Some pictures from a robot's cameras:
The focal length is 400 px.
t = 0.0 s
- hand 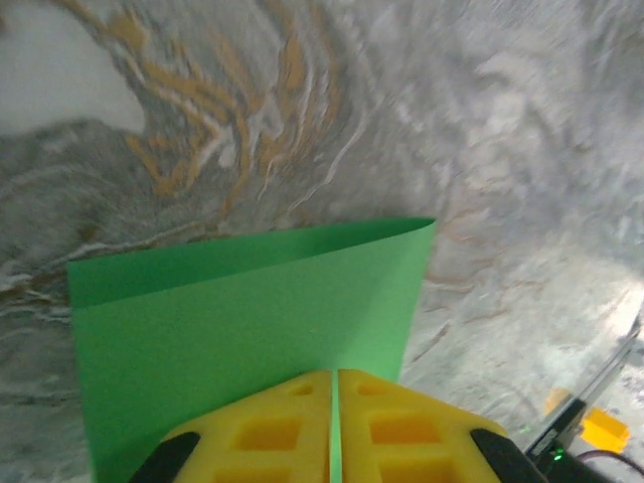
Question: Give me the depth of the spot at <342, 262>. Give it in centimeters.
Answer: 10.2

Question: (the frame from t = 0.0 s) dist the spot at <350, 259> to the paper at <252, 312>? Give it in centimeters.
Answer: 3.1

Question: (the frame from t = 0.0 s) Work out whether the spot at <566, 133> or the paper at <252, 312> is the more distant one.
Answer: spot at <566, 133>

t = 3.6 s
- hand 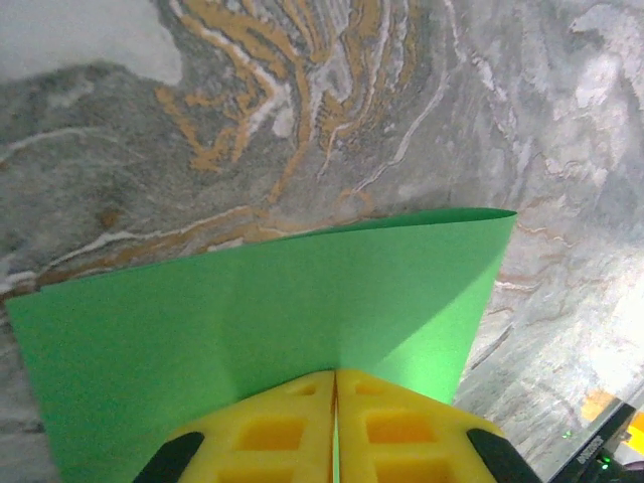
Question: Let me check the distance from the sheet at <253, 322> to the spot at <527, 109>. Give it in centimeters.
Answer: 8.6

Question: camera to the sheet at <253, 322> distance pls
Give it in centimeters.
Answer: 7.0

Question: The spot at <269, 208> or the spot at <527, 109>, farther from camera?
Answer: spot at <527, 109>

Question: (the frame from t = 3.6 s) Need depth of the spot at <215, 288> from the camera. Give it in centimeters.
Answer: 6.3

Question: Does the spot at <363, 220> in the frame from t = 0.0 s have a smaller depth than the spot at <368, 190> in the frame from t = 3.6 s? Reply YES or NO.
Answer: NO.

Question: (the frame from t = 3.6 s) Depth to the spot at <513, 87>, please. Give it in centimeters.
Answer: 9.3

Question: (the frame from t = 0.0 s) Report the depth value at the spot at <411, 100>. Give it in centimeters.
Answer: 10.6

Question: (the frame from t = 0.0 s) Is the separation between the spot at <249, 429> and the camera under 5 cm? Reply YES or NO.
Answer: NO.

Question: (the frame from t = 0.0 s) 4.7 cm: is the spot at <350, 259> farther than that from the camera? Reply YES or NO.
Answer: YES.

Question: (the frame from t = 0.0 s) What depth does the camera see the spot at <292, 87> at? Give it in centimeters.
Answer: 8.2

